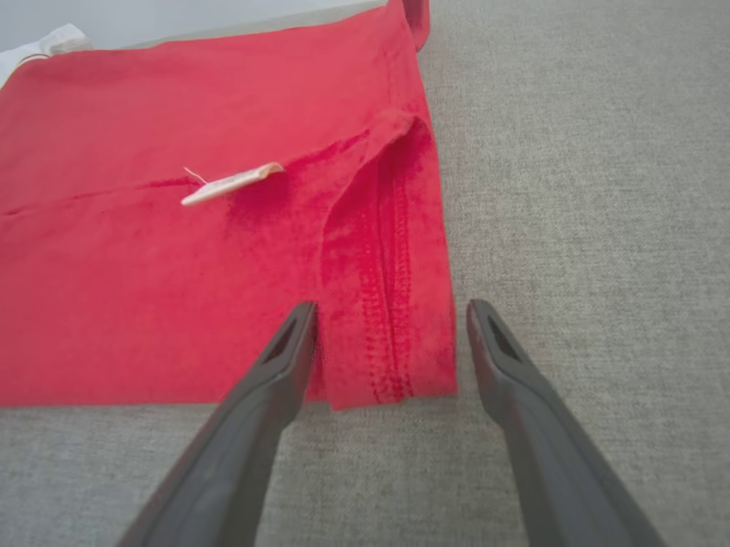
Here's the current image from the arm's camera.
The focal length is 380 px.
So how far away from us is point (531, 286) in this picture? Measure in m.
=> 0.115 m
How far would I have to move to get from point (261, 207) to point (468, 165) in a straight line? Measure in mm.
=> 85 mm
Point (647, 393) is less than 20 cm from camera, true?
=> Yes
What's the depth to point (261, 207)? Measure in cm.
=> 15.8 cm
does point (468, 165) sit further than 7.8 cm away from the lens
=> Yes
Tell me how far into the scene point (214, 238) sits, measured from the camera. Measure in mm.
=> 155 mm
